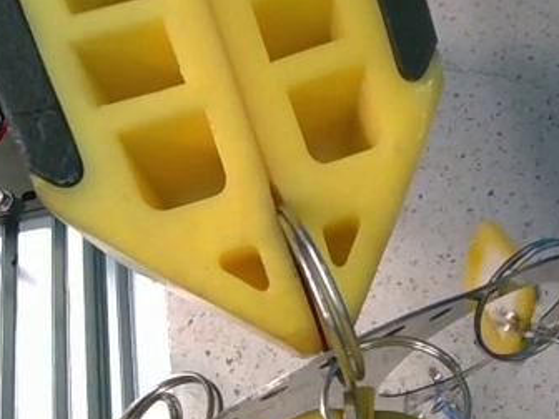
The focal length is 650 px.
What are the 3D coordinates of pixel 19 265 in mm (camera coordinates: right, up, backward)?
(-149, -32, -392)

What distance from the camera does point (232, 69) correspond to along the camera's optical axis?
3.09 inches

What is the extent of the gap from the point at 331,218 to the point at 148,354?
0.990 ft

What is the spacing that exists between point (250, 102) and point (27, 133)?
0.083 ft

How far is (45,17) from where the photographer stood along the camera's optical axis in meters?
0.07

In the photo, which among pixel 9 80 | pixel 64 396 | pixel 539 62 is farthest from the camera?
pixel 539 62

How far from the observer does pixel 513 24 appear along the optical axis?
39.8 cm

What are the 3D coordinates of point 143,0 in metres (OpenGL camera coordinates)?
(-0.015, 0.024, -0.076)

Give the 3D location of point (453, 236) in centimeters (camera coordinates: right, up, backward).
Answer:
(9.7, -1.5, -35.5)

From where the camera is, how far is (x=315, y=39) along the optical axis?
85 mm

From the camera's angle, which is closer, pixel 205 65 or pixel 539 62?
pixel 205 65

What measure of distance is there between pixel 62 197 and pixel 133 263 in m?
0.01

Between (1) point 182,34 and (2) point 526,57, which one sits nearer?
(1) point 182,34

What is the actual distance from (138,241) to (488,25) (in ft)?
1.23

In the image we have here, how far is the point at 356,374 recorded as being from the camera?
0.08 metres

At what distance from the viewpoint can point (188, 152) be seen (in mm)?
82

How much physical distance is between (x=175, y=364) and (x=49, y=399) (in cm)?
6.9

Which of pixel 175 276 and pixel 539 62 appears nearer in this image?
pixel 175 276

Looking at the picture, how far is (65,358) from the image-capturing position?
367 millimetres

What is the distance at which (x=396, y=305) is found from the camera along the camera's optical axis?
34.7 centimetres

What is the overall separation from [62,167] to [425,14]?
47 millimetres

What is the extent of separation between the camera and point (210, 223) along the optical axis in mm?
78

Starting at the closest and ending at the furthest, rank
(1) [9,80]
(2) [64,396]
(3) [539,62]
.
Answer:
(1) [9,80]
(2) [64,396]
(3) [539,62]
